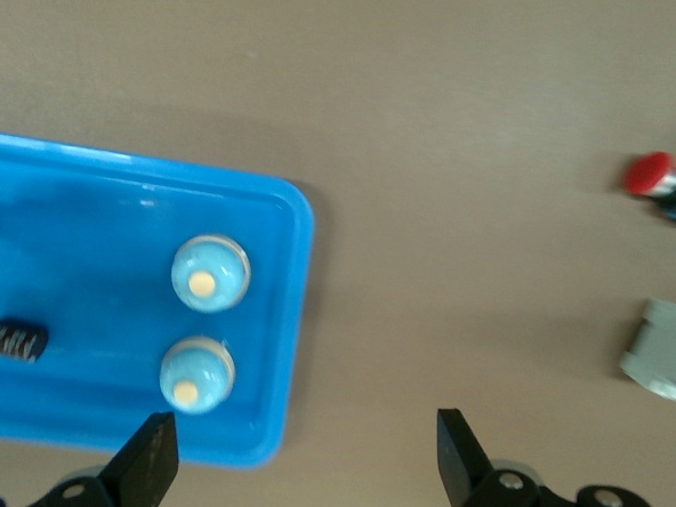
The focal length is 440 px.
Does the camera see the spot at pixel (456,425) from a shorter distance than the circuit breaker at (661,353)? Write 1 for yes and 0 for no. 1
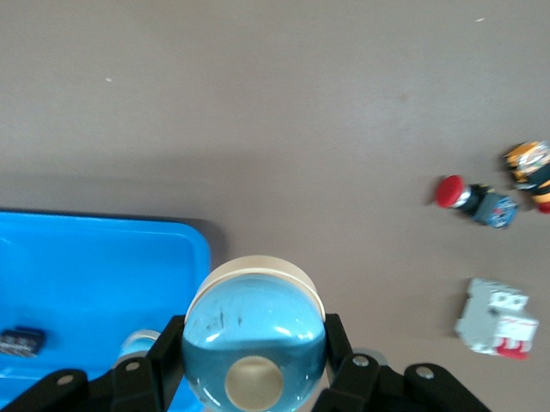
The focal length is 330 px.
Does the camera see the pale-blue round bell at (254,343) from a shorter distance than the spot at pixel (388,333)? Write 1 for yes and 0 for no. 1
